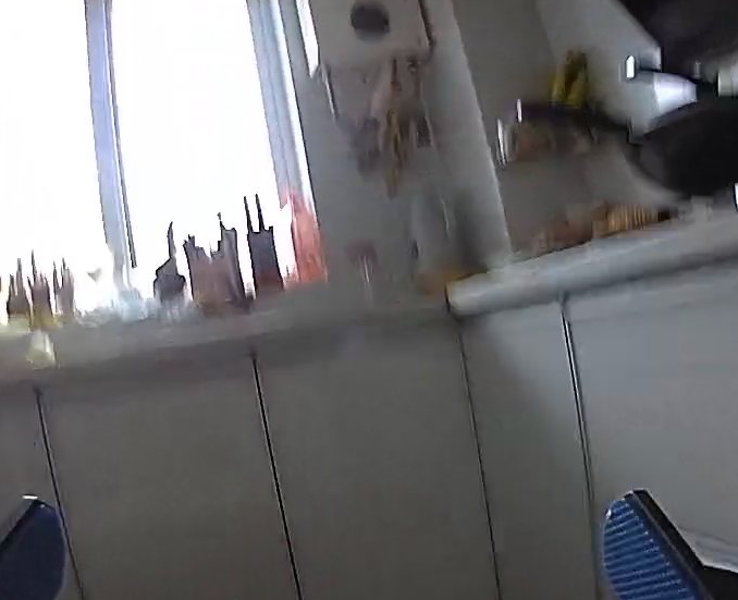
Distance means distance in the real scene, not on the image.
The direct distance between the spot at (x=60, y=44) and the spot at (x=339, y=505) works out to 160.3 cm.
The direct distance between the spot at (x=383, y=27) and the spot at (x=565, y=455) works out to 128.7 cm.
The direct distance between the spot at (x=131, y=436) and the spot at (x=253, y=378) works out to 24.6 cm.
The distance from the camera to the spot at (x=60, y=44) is 182.2 cm.
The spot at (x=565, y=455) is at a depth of 99.0 cm.
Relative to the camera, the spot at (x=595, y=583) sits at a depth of 93.8 cm.
